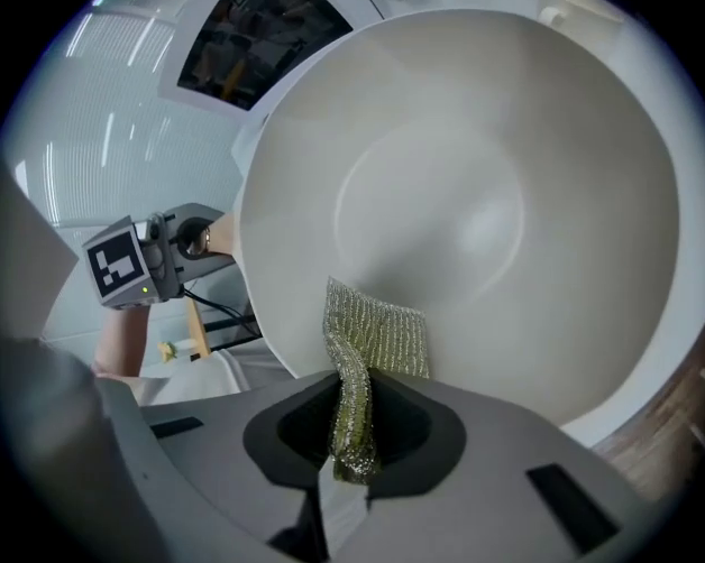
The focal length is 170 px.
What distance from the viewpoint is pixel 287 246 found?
0.17 m

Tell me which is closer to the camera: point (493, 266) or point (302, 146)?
point (493, 266)

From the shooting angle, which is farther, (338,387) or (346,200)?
(346,200)

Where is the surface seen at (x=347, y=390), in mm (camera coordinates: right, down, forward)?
(-3, 62, 86)

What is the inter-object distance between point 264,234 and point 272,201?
0.04 metres

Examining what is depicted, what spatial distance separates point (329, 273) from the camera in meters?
0.18

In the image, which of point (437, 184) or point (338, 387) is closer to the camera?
point (338, 387)

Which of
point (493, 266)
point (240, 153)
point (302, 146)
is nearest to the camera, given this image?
point (493, 266)

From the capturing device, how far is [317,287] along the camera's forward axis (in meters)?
0.17

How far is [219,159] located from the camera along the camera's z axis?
68.6 cm

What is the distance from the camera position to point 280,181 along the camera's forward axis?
155 mm

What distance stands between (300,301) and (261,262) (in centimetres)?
5.3

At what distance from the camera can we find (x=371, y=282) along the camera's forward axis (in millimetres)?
169

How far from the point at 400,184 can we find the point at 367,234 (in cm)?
5.9

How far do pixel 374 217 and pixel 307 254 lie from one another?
79 mm

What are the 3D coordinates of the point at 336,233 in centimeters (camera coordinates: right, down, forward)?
(-1.8, -5.2, 18.2)

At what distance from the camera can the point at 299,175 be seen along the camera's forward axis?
16.0 centimetres

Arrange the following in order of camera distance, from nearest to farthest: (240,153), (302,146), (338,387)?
(338,387) < (302,146) < (240,153)

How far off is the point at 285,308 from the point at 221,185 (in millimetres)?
1118

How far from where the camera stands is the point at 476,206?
0.12 meters

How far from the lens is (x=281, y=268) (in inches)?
6.27

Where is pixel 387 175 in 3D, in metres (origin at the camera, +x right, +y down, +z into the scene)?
(0.035, -0.106, 0.152)

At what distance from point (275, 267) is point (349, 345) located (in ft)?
0.34
